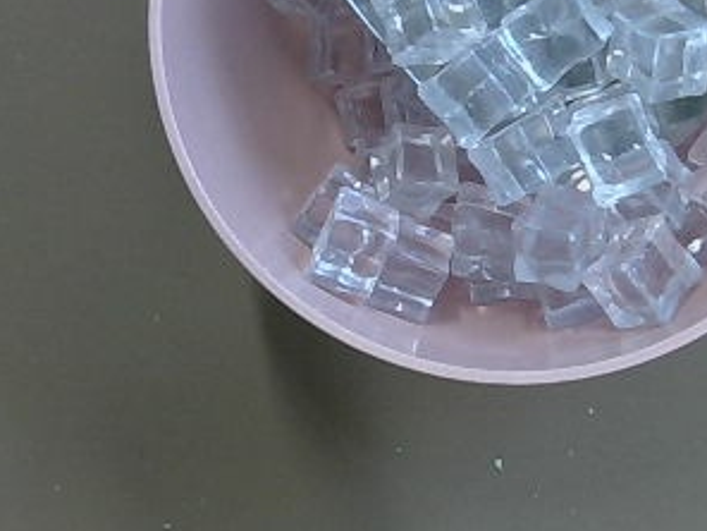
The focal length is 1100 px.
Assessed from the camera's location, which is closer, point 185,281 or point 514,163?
point 514,163

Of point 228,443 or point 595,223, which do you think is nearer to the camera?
point 595,223

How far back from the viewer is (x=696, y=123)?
0.315m

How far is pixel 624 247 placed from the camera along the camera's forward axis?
31.1 cm

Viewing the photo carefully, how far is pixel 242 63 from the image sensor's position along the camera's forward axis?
1.152ft

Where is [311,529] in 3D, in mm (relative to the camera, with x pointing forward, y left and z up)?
(394, 15, -94)

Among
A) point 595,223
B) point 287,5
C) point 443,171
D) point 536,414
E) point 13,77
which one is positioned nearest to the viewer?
point 595,223

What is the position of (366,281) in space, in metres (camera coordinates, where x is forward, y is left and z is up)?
(0.328, -0.004, -0.005)

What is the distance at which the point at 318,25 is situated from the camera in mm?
364

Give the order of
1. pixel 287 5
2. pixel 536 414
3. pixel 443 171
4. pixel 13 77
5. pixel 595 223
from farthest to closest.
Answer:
pixel 13 77 → pixel 536 414 → pixel 287 5 → pixel 443 171 → pixel 595 223

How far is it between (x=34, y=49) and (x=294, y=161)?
11.7 centimetres

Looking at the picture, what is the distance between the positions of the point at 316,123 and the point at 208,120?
62 mm

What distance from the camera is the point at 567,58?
11.85 inches

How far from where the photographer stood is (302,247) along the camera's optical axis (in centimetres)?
34.1

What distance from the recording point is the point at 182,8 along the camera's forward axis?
1.048 ft

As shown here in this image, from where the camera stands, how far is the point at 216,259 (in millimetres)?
402

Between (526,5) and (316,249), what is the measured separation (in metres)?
0.094

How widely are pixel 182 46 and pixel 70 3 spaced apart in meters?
0.114

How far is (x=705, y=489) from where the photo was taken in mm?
379

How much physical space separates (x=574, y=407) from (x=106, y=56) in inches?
8.34

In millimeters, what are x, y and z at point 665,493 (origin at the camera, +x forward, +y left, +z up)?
(380, -109, -80)

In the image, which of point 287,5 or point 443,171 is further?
point 287,5

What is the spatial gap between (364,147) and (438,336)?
0.077m
